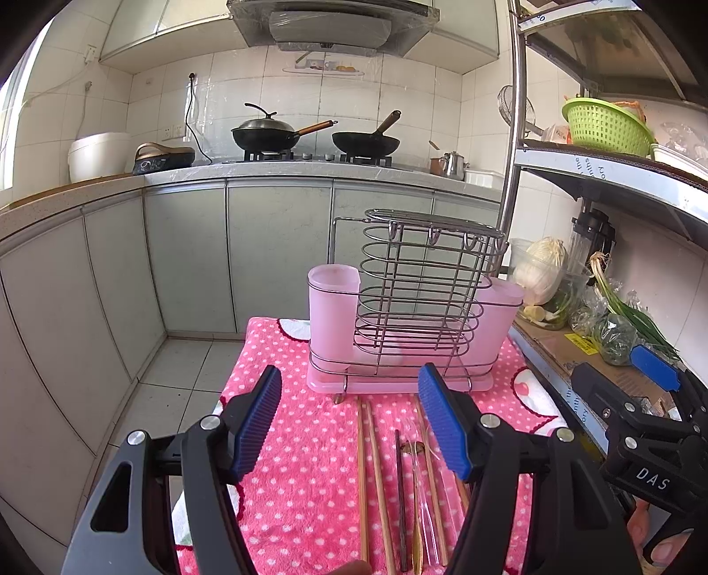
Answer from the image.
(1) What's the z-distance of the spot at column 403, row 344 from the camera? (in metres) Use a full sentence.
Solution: From the lens, the spot at column 403, row 344 is about 0.412 m away.
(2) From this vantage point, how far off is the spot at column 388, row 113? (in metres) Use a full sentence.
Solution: The camera is separated from the spot at column 388, row 113 by 1.289 m.
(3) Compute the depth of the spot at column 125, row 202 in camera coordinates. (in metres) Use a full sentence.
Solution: The spot at column 125, row 202 is at a depth of 0.692 m.
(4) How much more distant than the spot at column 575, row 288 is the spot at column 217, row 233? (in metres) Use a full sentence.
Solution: The depth of the spot at column 217, row 233 exceeds that of the spot at column 575, row 288 by 0.453 m.
